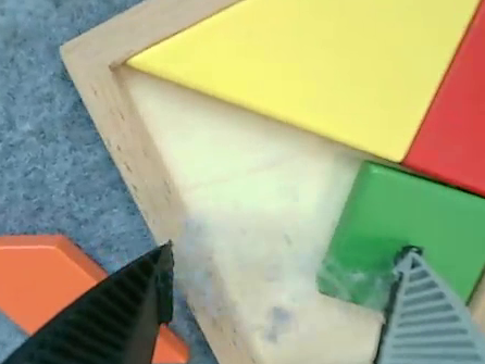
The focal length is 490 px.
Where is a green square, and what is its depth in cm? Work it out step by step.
Location: (413, 229)
Edge pixels: (338, 224), (484, 272)
Size in pixels = √((484 - 338)² + (272 - 224)²) = 154 px
Physical size ≈ 3.6 cm
Depth = focal length × physical size / size in pixels = 490 × 3.6 / 154 = 11.5 cm
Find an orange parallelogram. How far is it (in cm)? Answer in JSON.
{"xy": [37, 276], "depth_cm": 13.0}
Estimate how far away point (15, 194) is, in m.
0.134
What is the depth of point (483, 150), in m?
0.113
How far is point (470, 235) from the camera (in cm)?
11.9
